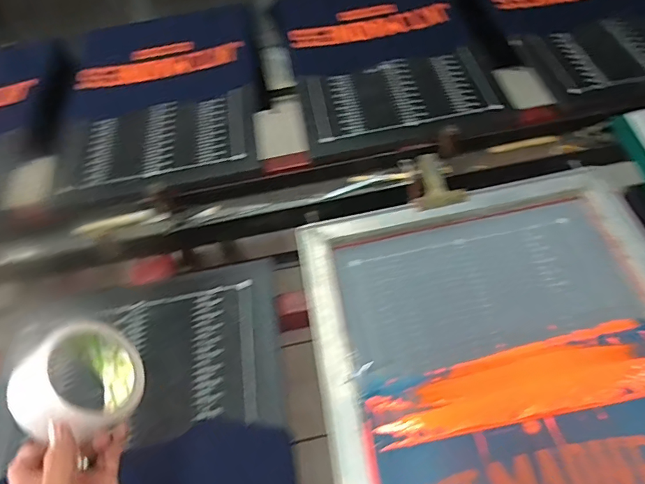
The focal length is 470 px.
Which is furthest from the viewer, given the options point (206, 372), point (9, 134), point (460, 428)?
point (9, 134)

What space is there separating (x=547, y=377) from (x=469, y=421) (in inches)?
4.28

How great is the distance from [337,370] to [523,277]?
11.47 inches

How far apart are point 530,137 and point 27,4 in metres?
2.218

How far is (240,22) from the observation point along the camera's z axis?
1116mm

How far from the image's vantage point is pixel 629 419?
505 mm

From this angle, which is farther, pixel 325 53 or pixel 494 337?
pixel 325 53

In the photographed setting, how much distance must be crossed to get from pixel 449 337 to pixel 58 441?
429 millimetres

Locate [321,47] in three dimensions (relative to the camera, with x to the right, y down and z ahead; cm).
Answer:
(0.0, -43.2, 104.5)

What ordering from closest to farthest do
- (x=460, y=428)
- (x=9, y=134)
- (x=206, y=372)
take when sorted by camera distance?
1. (x=460, y=428)
2. (x=206, y=372)
3. (x=9, y=134)

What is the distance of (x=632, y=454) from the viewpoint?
0.484 m

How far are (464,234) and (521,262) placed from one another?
90mm

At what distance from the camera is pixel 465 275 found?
62.9 centimetres

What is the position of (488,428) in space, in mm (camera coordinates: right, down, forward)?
(193, 217, 527)

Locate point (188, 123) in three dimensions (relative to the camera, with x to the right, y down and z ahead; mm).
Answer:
(-254, -225, 907)

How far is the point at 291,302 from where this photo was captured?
28.52 inches

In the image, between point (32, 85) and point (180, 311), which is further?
point (32, 85)

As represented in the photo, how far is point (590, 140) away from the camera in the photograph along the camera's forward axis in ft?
2.417

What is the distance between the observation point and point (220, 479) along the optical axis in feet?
1.776

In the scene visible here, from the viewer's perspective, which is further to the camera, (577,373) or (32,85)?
(32,85)

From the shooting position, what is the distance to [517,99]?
91.1 centimetres

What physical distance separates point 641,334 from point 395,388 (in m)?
0.314

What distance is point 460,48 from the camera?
3.011 ft
